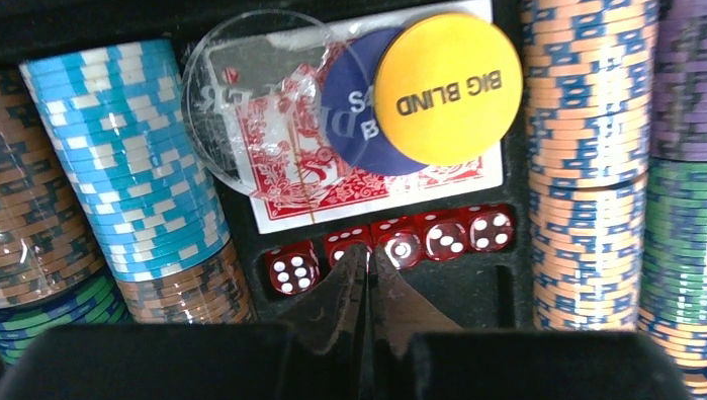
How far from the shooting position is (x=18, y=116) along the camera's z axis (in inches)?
5.08

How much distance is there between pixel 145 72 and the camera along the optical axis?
12.0 cm

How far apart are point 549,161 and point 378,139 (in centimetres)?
5.8

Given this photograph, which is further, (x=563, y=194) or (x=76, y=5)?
(x=563, y=194)

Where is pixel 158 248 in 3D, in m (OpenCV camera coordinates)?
(-0.059, 0.015, 0.133)

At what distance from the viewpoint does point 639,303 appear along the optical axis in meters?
0.175

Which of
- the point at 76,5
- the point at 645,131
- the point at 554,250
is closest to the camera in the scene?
the point at 76,5

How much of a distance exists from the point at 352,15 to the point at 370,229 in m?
0.074

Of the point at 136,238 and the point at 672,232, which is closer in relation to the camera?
the point at 136,238

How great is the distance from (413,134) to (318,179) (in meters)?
0.035

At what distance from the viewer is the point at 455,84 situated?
133 millimetres

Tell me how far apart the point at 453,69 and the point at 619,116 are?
5.2 cm

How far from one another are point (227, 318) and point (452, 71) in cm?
10.9

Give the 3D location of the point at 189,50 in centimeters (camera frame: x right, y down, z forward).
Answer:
(-4.8, -4.4, 12.9)

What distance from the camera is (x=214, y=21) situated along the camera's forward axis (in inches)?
4.79

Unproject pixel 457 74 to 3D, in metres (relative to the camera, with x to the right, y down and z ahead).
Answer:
(0.032, -0.038, 0.131)

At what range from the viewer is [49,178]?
137 millimetres

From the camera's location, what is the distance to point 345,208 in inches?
6.09

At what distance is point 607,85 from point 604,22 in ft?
0.058

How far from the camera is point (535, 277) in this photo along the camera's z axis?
0.169 metres

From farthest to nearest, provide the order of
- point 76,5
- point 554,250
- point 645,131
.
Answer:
point 554,250 > point 645,131 > point 76,5

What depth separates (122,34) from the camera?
0.119m
